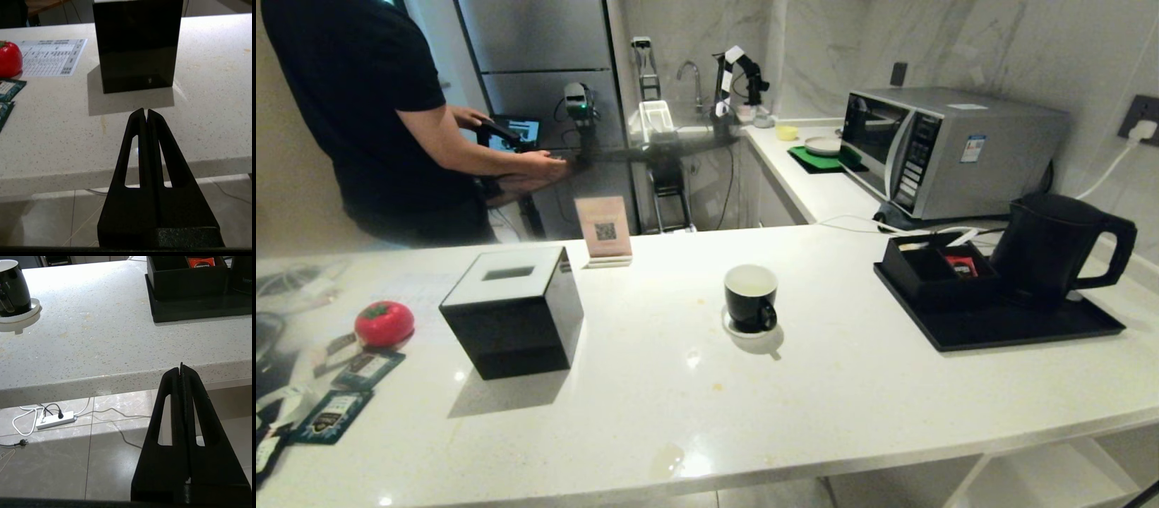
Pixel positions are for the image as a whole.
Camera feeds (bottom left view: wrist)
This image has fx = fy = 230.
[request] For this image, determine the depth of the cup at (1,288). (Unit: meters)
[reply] 0.464 meters
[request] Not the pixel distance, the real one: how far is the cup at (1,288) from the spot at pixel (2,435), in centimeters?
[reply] 120.6 centimeters
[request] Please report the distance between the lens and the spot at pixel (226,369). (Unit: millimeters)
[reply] 324 millimeters
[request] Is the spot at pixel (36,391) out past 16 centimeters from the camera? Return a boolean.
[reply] true
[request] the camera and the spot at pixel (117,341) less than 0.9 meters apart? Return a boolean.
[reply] true
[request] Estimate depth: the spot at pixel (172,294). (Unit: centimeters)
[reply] 48.3 centimeters
